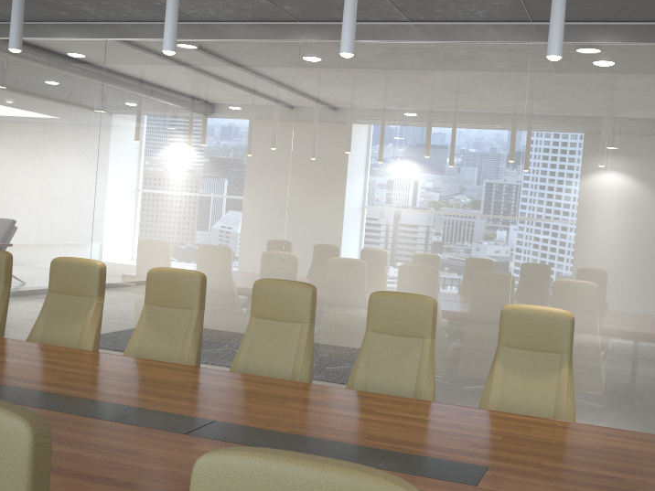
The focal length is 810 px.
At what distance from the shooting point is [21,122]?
26.8ft

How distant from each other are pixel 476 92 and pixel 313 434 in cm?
388

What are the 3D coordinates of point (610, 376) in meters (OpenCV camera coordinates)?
(2.19, 1.01, 6.18)

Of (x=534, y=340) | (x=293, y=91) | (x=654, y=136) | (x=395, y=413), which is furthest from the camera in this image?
(x=293, y=91)

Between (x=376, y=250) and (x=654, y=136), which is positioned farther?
(x=376, y=250)

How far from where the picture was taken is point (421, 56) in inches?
264

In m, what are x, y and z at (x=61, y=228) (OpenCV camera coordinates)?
(-2.56, -0.17, 8.00)

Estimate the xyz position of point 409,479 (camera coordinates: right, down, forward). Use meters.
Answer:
(0.30, 0.86, 2.98)

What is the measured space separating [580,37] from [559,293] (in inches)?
79.2

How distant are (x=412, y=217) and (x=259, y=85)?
1.84 meters

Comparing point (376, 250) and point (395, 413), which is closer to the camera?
point (395, 413)

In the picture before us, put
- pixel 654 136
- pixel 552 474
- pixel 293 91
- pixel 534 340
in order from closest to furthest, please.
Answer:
pixel 552 474 → pixel 534 340 → pixel 654 136 → pixel 293 91

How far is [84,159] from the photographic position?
7906mm

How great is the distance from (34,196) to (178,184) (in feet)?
5.30

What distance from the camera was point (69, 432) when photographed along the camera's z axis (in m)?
3.30

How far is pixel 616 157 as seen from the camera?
615 cm

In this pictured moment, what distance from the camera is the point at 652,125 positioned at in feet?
19.9

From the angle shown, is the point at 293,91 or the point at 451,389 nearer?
the point at 451,389

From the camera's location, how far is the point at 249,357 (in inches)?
206

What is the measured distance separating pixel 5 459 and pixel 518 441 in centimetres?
252

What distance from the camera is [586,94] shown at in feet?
20.4

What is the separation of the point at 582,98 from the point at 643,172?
747mm

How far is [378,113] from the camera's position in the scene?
6841mm
